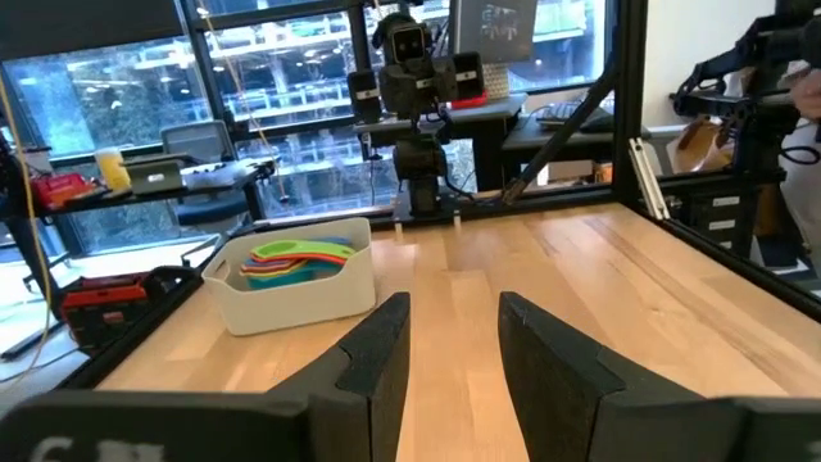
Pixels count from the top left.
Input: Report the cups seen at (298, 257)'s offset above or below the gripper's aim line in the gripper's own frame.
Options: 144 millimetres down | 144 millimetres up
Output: 144 millimetres down
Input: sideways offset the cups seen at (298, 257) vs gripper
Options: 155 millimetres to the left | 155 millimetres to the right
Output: 155 millimetres to the left
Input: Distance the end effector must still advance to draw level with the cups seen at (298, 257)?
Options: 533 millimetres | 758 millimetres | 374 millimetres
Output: 374 millimetres
